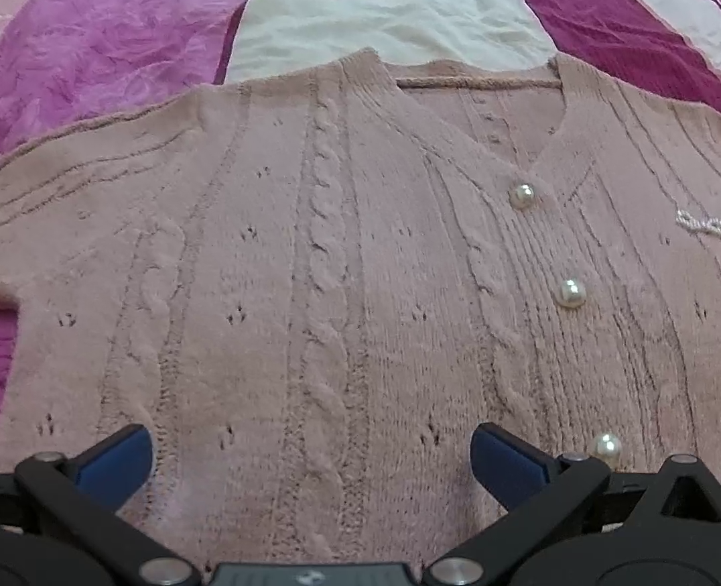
Q: Need the farther of the spot at pixel x=93, y=176 and the spot at pixel x=149, y=522 from the camera. Answer in JSON.
A: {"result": "spot at pixel x=93, y=176"}
Q: Need the farther of the spot at pixel x=368, y=559 and the spot at pixel x=386, y=443 from the camera. Answer in JSON.
A: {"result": "spot at pixel x=386, y=443"}
Q: distance from camera to the spot at pixel x=301, y=158? In centimeters, please. Answer in JSON.
A: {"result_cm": 27.1}
Q: How much more remote from the camera is the spot at pixel x=489, y=322 than the spot at pixel x=74, y=425? In centimeters, please. Answer in JSON.
A: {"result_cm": 3.4}
